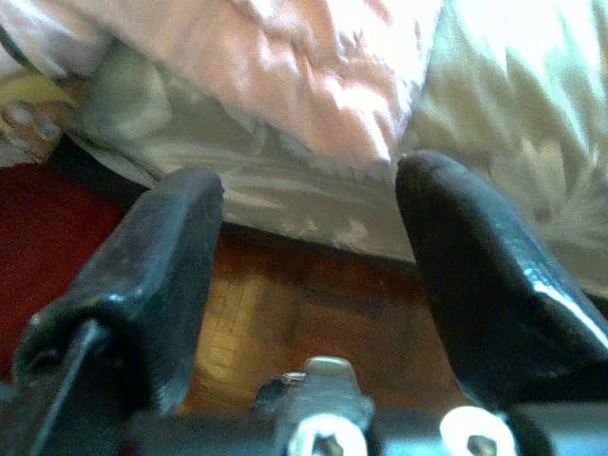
lens-to-spot at pixel [427, 28] distance: 20.2 cm.
Euclidean distance the spot at pixel [568, 135] to the spot at pixel [367, 66]: 13.1 cm.
spatial distance the spot at pixel [400, 133] to the spot at pixel [138, 102]: 19.1 cm.
the spot at pixel [419, 166] to the spot at pixel [232, 134] dist: 22.7 cm.
depth of the spot at pixel [232, 134]: 29.2 cm.
measured depth of the spot at pixel [138, 102]: 27.6 cm.
